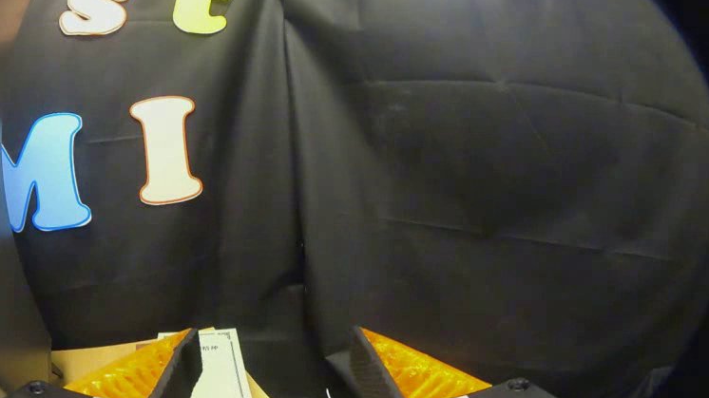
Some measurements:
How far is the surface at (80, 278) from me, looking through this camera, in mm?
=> 470 mm
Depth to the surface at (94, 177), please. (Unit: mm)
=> 499 mm
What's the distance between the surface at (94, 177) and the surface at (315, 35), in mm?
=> 742 mm
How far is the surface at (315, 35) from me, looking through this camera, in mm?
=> 776 mm
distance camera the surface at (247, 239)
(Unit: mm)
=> 773 mm
